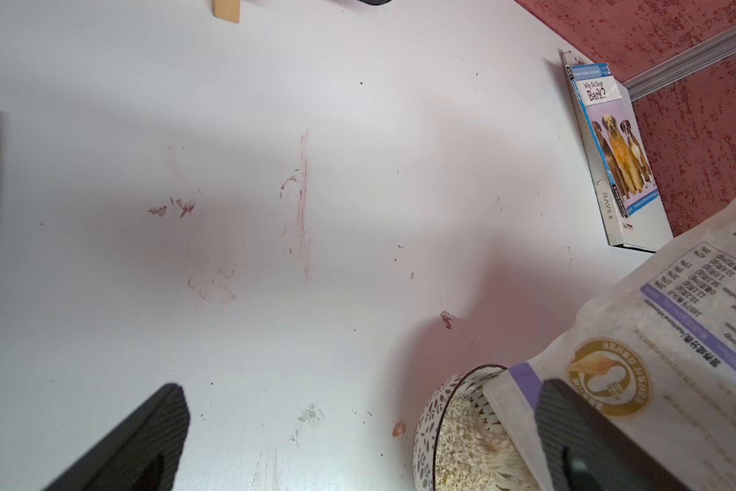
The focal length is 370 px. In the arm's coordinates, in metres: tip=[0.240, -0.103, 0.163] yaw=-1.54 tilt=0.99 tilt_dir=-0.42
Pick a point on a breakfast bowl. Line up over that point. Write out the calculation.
Breakfast bowl: pixel (422, 448)
Where the gripper would land: (219, 371)
Error right in the image ≈ 0.121 m
Error up in the image ≈ -0.044 m
Image right, in the arm's axes = (cos(yaw), sin(yaw)) = (cos(-1.54), sin(-1.54)) = (0.031, -1.000)
Image up, in the arm's axes = (-sin(yaw), cos(yaw)) = (1.000, 0.031)
Move = error right × image right + error up × image up = 0.121 × (0.031, -1.000) + (-0.044) × (1.000, 0.031) = (-0.040, -0.122) m
New position = tip + move = (0.240, -0.103) + (-0.040, -0.122) = (0.200, -0.225) m
Distance to move = √((-0.040)² + (-0.122)²) = 0.128 m
Lined up before moving (within 0.02 m)? 0.128 ≥ 0.02, so no
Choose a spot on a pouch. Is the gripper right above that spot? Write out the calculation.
Pouch: pixel (724, 346)
Where the gripper would land: (219, 371)
Error right in the image ≈ 0.210 m
Error up in the image ≈ 0.011 m
Image right, in the arm's axes = (cos(yaw), sin(yaw)) = (cos(-1.54), sin(-1.54)) = (0.031, -1.000)
Image up, in the arm's axes = (-sin(yaw), cos(yaw)) = (1.000, 0.031)
Move = error right × image right + error up × image up = 0.210 × (0.031, -1.000) + 0.011 × (1.000, 0.031) = (0.018, -0.210) m
New position = tip + move = (0.240, -0.103) + (0.018, -0.210) = (0.258, -0.313) m
Distance to move = √(0.018² + (-0.210)²) = 0.211 m
Lined up (within 0.02 m)? 0.211 ≥ 0.02, so no
